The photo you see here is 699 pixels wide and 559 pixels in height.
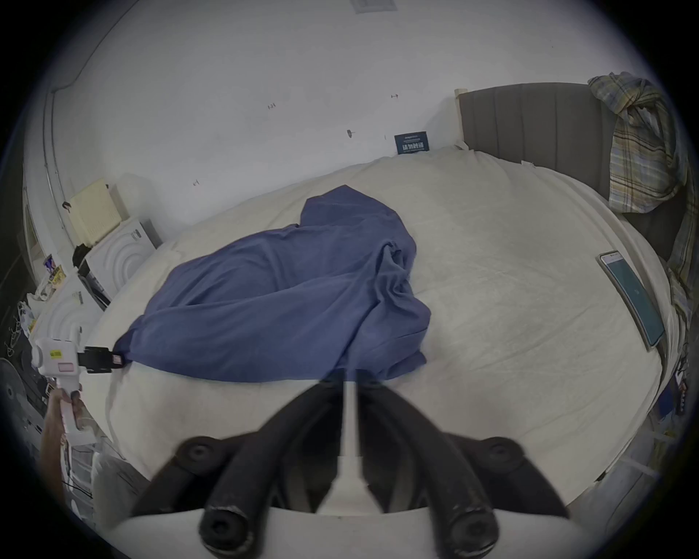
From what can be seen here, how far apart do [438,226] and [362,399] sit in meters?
0.294

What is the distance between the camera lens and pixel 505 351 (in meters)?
0.141

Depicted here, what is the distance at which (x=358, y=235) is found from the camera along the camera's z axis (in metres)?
0.328

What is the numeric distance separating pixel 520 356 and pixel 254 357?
0.262 m

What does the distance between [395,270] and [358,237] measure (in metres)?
0.116

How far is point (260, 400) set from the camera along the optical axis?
0.575ft

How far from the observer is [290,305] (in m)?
0.228

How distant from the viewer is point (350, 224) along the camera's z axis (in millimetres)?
362

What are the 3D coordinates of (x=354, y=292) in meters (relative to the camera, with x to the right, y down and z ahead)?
(0.005, 0.013, 0.224)

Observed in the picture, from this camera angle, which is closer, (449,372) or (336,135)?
(449,372)

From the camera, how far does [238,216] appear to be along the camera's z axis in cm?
74.1

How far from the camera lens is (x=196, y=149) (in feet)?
2.776

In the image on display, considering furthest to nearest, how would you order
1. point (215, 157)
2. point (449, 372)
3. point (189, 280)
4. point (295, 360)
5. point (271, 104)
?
point (215, 157) > point (271, 104) > point (189, 280) > point (295, 360) > point (449, 372)

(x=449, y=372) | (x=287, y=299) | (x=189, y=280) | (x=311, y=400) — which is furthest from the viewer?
(x=189, y=280)

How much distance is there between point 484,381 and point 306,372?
158mm

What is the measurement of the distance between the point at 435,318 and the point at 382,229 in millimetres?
177

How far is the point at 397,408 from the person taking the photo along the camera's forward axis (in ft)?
0.226

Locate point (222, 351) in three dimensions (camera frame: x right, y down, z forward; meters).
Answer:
(-0.153, 0.087, 0.210)

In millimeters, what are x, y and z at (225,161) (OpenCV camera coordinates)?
(-711, -676, 922)

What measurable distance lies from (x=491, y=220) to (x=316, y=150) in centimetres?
95.7

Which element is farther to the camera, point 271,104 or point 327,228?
point 271,104

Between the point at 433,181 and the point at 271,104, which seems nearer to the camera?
the point at 433,181

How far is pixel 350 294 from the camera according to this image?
223mm
